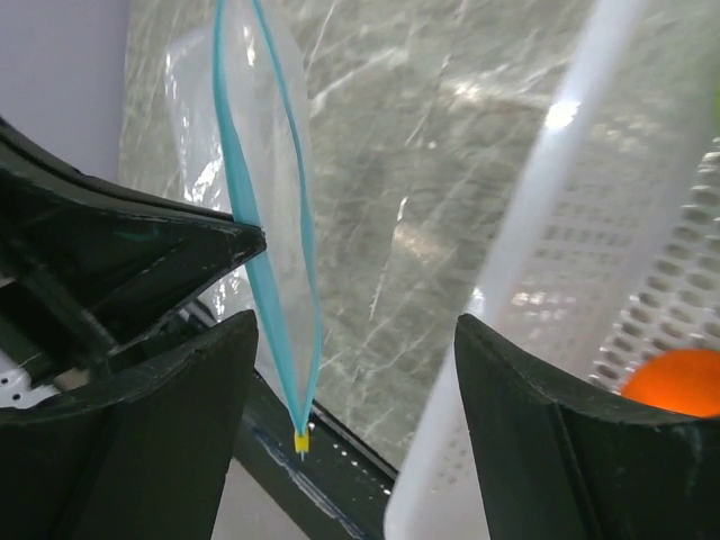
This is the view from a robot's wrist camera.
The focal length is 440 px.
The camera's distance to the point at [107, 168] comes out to 66cm.
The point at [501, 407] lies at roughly 9cm from the camera.
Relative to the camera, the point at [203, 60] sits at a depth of 48cm.
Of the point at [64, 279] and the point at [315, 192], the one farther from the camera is the point at [315, 192].
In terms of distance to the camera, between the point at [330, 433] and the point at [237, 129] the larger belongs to the point at [330, 433].
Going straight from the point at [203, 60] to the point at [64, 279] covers 39cm.
